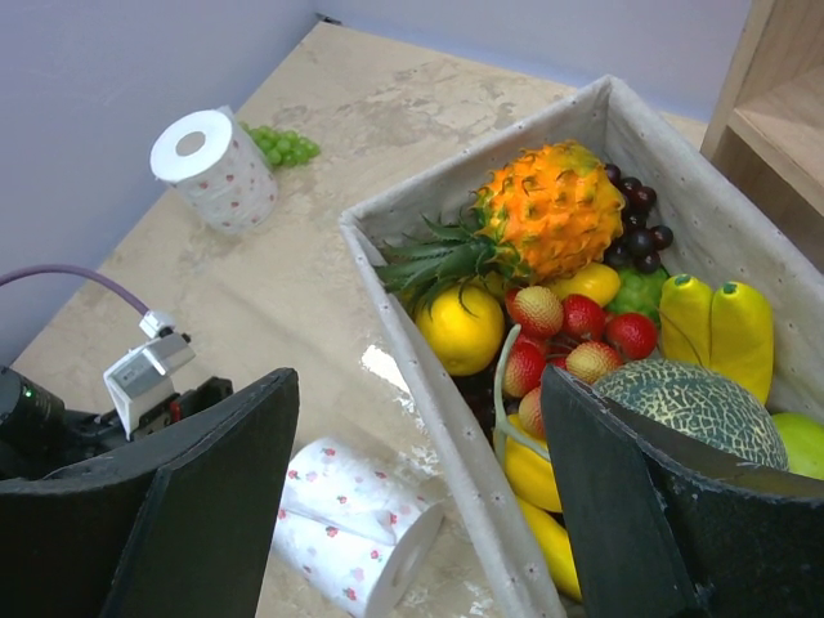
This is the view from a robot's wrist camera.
Quick check: width of the bare white roll at pixel (204,155) in centimeters?
~10.5 cm
Let me check the distance from the bare white roll at pixel (204,155) to the cream-wrapped paper towel roll at pixel (355,528). Report lengths in centimeters.
~44.7 cm
Report the depth value at the cream-wrapped paper towel roll at pixel (355,528). Report lengths in centimeters.
~37.1 cm
